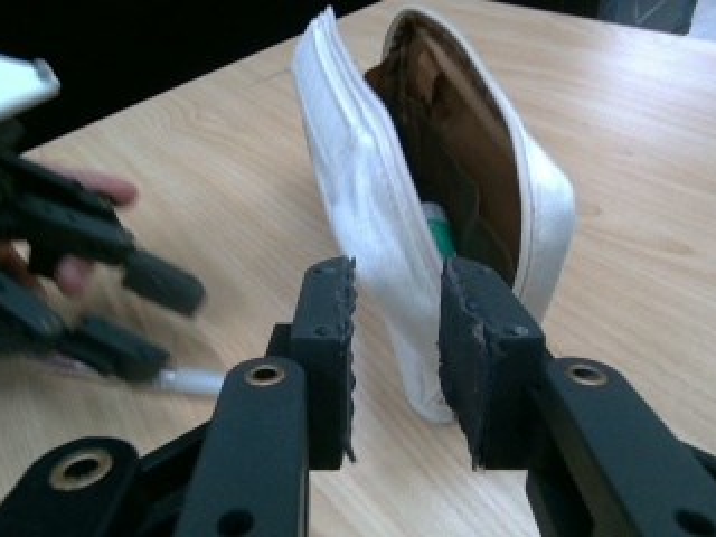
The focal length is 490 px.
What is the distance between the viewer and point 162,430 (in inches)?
8.56

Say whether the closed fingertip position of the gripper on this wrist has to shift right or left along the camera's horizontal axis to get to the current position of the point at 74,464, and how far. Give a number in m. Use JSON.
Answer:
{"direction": "left", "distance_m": 0.042}

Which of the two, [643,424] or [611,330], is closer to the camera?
[643,424]

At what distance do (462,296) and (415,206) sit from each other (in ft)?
0.19

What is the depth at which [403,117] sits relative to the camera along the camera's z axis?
0.29 meters

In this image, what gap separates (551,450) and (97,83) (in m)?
0.91

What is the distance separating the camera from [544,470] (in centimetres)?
7.3

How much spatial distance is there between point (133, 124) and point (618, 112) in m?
0.41

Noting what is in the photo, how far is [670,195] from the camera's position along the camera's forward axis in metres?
0.28

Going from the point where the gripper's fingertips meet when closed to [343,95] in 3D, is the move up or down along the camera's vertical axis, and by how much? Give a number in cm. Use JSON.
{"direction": "up", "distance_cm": 6.8}

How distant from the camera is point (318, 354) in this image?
7.5cm

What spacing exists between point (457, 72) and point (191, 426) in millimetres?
195

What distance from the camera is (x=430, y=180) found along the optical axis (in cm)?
25.3

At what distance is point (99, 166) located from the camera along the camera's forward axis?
1.325ft

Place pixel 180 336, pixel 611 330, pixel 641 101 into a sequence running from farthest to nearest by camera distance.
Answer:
pixel 641 101, pixel 180 336, pixel 611 330

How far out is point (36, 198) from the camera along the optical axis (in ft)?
0.70

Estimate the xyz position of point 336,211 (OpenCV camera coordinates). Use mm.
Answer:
(-7, -18, 155)

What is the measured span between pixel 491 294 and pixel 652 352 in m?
0.16

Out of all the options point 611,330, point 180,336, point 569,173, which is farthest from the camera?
point 569,173

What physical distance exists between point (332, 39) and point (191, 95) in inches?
12.80

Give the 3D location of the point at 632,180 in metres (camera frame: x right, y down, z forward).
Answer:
(0.164, -0.053, 0.290)

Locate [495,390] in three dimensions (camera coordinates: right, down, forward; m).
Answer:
(0.021, 0.019, 0.075)

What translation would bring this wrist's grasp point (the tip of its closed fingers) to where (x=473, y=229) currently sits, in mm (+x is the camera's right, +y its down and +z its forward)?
(39, -23, 88)

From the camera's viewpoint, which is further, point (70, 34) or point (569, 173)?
point (70, 34)

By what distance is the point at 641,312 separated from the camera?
22.3cm

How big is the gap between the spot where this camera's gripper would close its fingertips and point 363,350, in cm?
12.3
